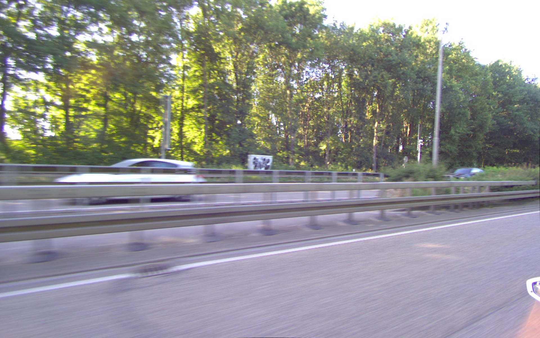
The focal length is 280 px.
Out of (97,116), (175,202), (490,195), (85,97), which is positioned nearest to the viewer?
(175,202)

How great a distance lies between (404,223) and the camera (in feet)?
25.5

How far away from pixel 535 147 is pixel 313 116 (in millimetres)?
50841

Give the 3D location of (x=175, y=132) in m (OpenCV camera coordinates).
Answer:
(-9.97, -3.80, 28.55)

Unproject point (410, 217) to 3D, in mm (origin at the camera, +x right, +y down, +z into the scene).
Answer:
(4167, 1350, 8341)

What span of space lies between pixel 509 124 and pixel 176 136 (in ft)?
196

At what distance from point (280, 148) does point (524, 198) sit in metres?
32.0

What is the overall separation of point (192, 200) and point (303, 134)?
32.9 meters

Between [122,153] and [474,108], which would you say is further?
[474,108]

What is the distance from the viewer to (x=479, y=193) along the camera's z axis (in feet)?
35.1

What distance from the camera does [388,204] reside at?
7.85 metres

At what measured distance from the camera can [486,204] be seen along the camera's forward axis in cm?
1158

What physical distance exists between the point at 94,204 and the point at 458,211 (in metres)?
12.1

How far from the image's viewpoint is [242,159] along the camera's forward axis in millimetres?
27097

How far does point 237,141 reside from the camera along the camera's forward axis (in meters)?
27.9

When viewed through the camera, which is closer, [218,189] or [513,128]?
[218,189]

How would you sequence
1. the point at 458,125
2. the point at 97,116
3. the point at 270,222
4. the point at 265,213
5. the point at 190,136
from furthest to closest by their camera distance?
the point at 458,125 → the point at 190,136 → the point at 97,116 → the point at 270,222 → the point at 265,213

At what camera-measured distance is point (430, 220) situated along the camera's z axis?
8.25m

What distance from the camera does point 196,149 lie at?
30.2 m

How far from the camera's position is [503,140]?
49.1m

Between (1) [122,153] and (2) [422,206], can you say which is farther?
(1) [122,153]

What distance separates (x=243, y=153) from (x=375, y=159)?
2085cm

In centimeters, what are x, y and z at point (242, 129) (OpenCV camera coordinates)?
(-285, -395, 2711)
